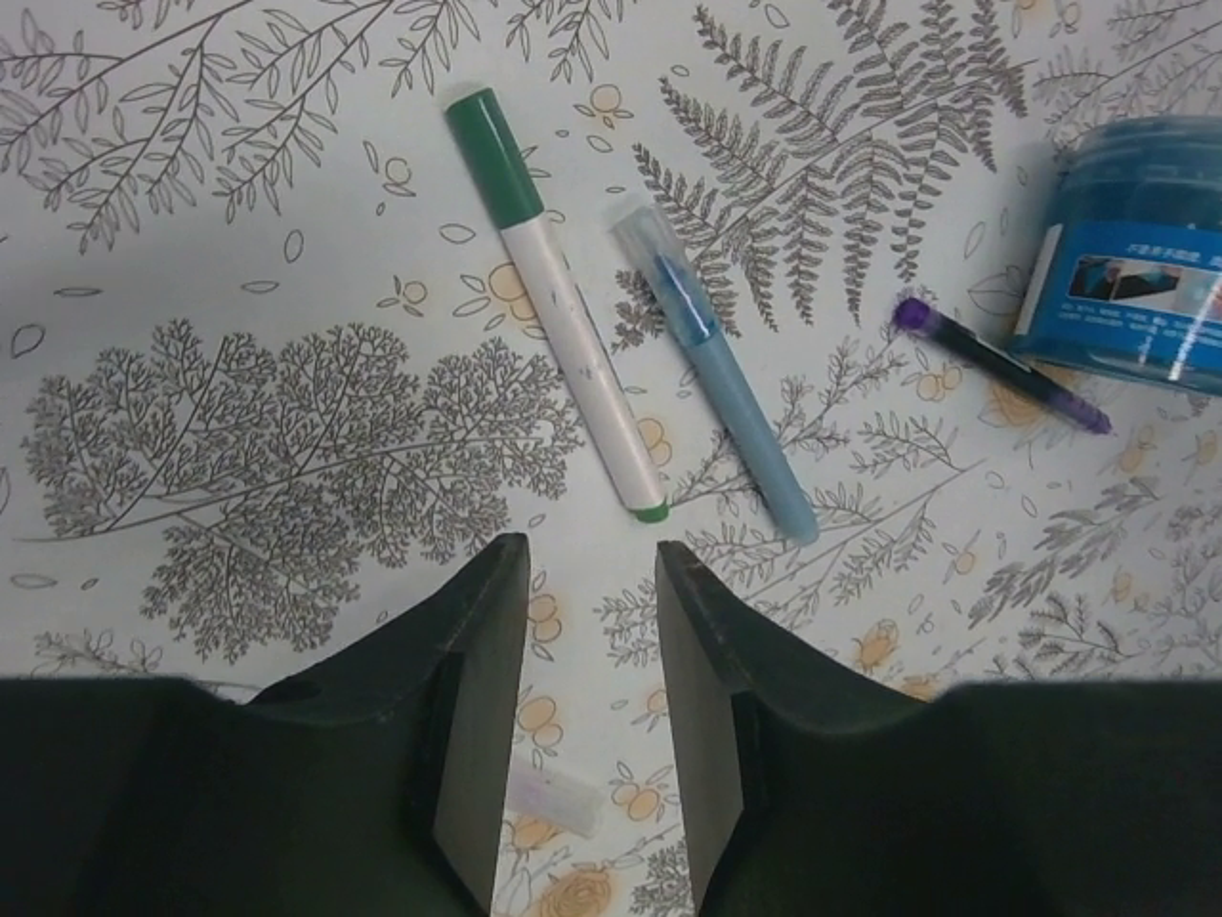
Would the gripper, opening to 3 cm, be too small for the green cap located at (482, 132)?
no

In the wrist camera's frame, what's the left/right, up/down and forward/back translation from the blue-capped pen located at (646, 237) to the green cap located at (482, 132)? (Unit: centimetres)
4.0 cm left; 1.9 cm up; 2.1 cm back

